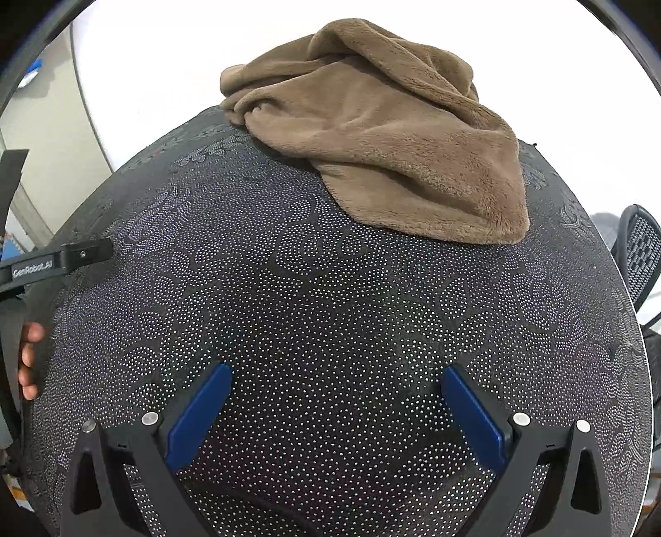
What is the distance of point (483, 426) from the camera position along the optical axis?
0.210 feet

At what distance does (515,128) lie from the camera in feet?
1.12

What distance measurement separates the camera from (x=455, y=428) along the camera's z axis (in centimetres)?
9.3

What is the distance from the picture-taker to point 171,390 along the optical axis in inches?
3.96
